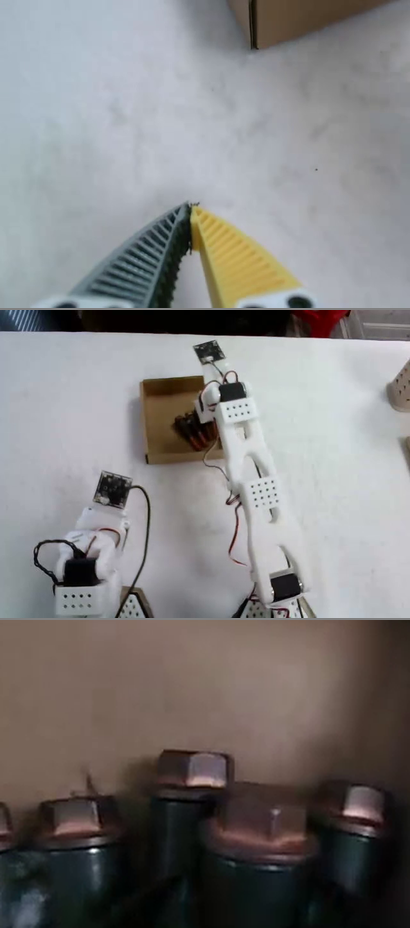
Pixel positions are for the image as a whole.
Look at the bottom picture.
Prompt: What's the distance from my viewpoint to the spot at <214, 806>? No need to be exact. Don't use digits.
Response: twelve centimetres

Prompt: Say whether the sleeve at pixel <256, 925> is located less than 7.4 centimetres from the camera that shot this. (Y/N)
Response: N

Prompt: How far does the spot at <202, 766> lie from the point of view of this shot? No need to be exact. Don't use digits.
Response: twelve centimetres

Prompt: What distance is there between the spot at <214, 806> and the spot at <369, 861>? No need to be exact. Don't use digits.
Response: three centimetres

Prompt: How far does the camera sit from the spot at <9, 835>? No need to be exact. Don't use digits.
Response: thirteen centimetres

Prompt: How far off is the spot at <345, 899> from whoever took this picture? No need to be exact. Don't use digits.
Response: eleven centimetres

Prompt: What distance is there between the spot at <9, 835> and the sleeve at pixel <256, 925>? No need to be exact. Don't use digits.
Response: five centimetres

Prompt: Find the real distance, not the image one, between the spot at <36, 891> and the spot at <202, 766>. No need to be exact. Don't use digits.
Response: four centimetres

